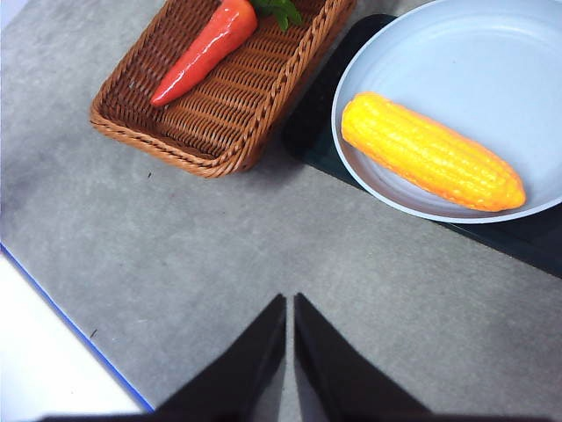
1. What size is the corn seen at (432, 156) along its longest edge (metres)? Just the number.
0.131
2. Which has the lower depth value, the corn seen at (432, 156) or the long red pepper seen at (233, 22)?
corn
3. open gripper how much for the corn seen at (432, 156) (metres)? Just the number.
0.041
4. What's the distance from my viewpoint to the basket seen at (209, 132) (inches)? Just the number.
14.8
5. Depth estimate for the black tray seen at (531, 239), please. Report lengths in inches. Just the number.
10.0
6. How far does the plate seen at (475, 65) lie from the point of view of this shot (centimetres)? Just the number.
31.4
